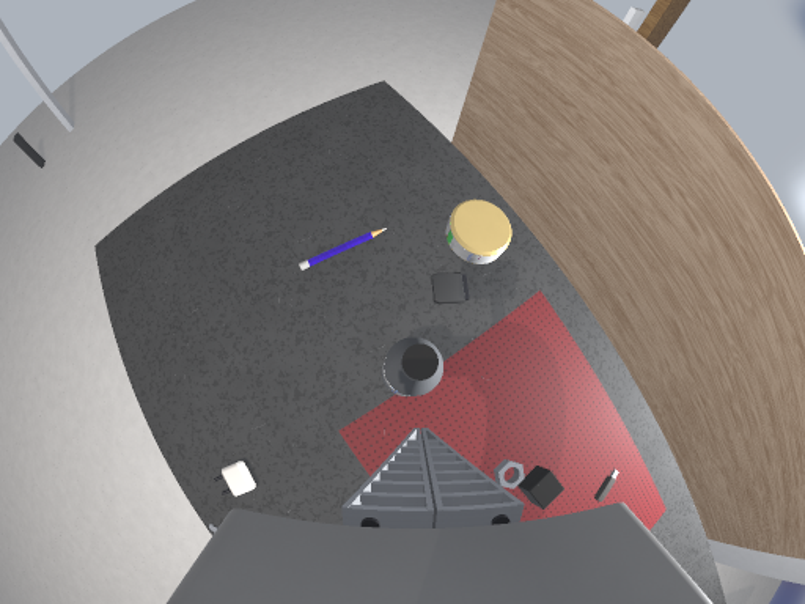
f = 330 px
Q: what correction lines the end effector up with the pencil near (x=338, y=249)? horizontal and vertical
Answer in centimetres.
A: left: 9.1 and up: 10.7
Q: Is the plug near (x=236, y=478) to the gripper's left or to its right?
A: left
Q: To get the tool pointing straight at the can near (x=478, y=232), which way do I go and by how much? Answer in centimetres.
A: right: 8.7 and up: 12.9
